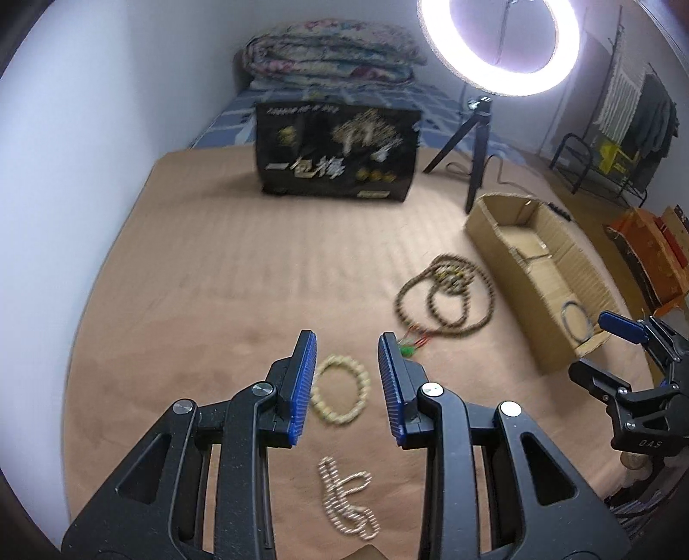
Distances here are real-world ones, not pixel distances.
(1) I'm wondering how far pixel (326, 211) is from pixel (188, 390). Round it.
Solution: 29cm
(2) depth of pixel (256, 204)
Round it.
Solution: 37cm
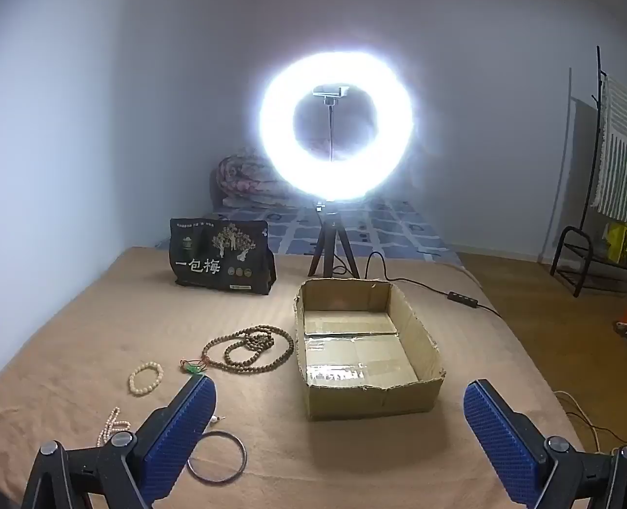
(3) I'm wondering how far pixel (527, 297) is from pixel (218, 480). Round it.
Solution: 167cm
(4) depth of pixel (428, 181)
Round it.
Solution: 174cm
